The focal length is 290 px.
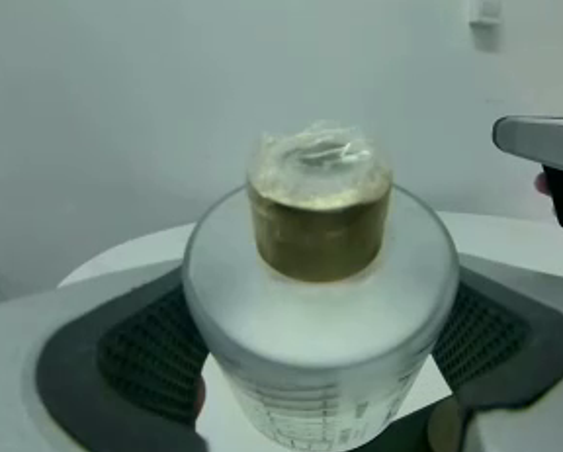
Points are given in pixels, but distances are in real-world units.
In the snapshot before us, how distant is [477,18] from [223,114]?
2.486 feet

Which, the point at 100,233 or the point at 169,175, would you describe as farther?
the point at 100,233

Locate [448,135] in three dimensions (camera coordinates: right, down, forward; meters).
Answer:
(0.482, -0.234, 0.740)

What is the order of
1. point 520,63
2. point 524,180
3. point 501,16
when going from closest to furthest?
1. point 501,16
2. point 520,63
3. point 524,180

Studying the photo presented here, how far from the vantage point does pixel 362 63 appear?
0.651 metres

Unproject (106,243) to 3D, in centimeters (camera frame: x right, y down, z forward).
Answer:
(-53.1, 8.0, 89.1)

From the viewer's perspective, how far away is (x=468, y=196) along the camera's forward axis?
2.722 feet

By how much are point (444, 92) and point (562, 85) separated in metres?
0.508

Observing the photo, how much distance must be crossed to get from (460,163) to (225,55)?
74.1 centimetres

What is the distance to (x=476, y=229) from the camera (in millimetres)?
709

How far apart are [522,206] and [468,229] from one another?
1.253 feet

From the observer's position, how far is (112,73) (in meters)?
0.660

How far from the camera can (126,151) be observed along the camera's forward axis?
759 millimetres

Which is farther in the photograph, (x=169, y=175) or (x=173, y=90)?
(x=169, y=175)

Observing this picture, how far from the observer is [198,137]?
0.742m

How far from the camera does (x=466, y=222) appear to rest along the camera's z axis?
2.456 feet

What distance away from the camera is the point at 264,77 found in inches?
26.33

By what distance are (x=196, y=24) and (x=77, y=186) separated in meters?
0.584

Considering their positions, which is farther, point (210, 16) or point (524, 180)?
point (524, 180)

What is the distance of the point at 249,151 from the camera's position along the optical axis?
0.760m

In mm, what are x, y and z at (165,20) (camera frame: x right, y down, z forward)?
(-313, -485, 598)

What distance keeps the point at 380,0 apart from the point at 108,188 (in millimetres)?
917

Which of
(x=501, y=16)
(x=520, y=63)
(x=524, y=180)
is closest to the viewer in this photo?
(x=501, y=16)
